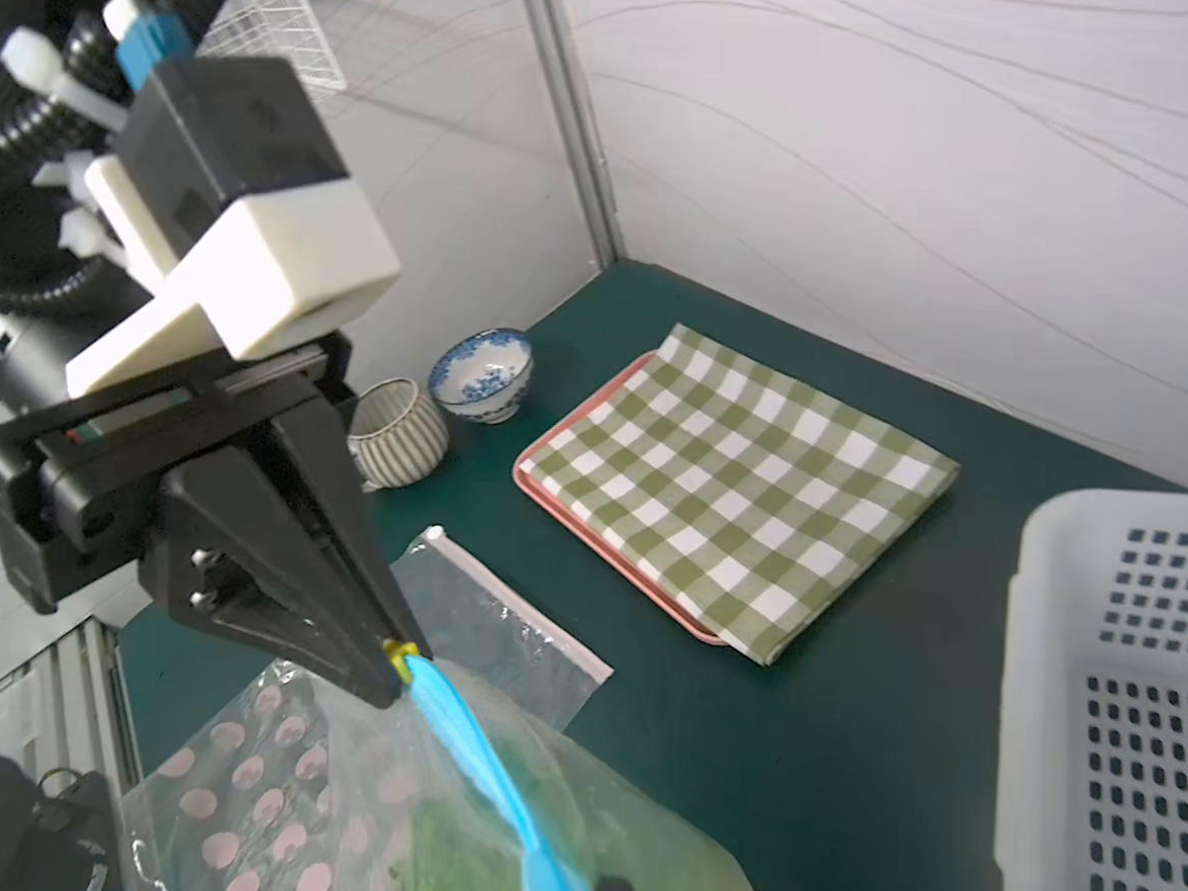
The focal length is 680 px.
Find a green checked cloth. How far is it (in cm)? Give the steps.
Position in the image: (734, 489)
Edge pixels: (637, 586), (807, 385)
Size in pixels = sqrt((807 - 637)^2 + (586 - 385)^2) = 263 px
Physical size ≈ 23.7 cm
Depth = focal length * physical size / size in pixels = 680 * 23.7 / 263 = 61.3 cm
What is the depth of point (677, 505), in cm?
59.4
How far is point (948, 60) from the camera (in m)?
0.453
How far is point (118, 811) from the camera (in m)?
0.555
